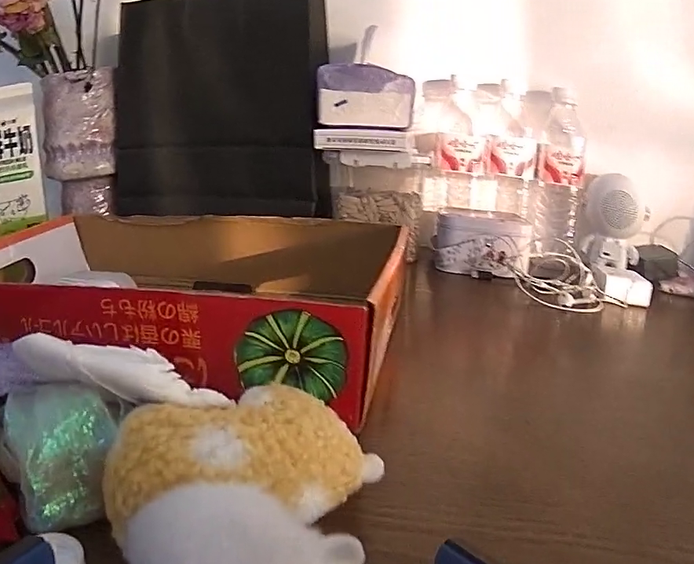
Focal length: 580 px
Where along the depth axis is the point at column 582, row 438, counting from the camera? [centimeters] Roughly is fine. 32
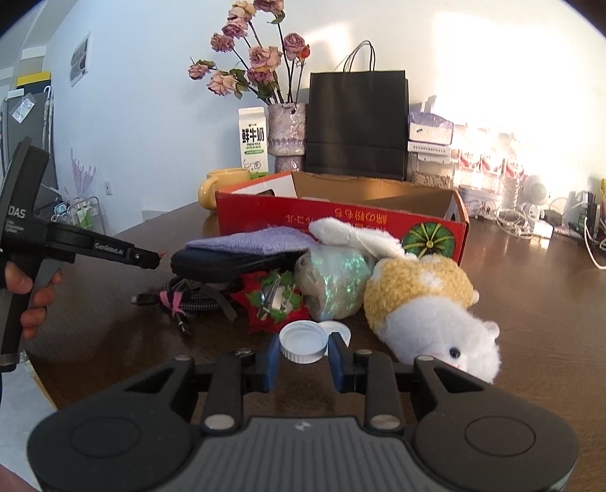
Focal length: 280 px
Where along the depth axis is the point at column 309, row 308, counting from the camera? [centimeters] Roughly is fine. 22
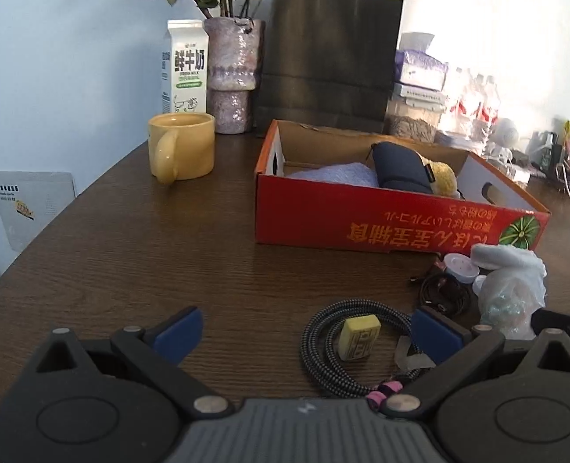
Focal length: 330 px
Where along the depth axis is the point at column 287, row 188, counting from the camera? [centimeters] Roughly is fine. 28
